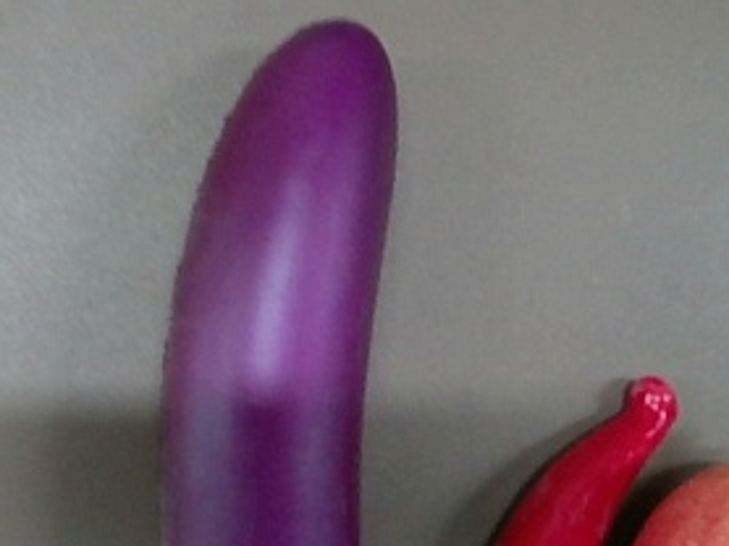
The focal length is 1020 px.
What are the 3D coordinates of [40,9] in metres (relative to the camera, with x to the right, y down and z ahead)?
(-0.071, -0.058, 0.214)

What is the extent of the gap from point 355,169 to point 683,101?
0.107 metres

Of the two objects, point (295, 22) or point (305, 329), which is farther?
point (295, 22)

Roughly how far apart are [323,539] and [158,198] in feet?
0.273

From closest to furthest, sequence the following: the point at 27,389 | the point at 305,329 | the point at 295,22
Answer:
the point at 305,329 → the point at 27,389 → the point at 295,22

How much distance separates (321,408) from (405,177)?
0.074 metres

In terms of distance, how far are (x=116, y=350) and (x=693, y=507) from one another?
121 millimetres

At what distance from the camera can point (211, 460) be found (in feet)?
0.581

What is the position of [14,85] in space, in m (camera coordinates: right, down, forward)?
(-0.076, -0.041, 0.211)

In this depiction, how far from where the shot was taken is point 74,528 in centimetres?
21.1

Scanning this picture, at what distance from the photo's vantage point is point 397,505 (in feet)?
0.763

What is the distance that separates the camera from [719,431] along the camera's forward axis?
257mm

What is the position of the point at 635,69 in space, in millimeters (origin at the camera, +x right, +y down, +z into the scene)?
(64, -49, 255)

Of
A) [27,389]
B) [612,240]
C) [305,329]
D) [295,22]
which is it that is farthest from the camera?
[612,240]

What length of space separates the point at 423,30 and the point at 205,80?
0.053 metres

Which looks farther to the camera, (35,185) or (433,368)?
(433,368)

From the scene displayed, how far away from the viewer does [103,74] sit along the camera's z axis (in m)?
0.217

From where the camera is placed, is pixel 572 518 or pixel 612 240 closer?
pixel 572 518

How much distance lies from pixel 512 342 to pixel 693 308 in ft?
0.152

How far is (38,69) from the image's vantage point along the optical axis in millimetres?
213

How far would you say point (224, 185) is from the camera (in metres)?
0.189

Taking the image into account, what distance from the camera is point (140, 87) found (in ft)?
0.720

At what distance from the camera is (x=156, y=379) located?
0.714 ft
